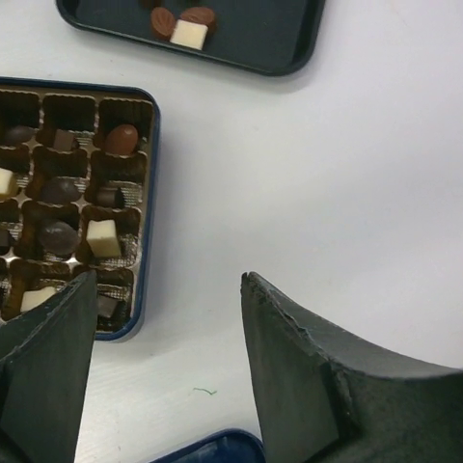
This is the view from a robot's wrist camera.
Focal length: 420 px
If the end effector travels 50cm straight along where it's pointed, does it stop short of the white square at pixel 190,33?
No.
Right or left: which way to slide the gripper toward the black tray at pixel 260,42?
Right.
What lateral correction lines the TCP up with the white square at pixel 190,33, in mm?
17mm to the right.
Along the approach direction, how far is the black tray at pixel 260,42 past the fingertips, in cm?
About 30.3cm.
